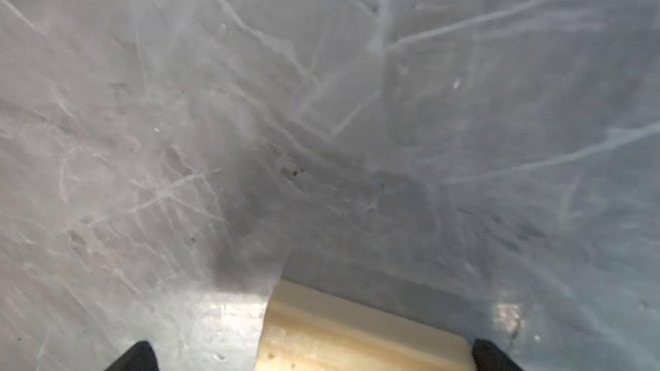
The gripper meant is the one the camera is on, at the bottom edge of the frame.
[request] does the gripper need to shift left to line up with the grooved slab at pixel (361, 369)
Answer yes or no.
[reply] no
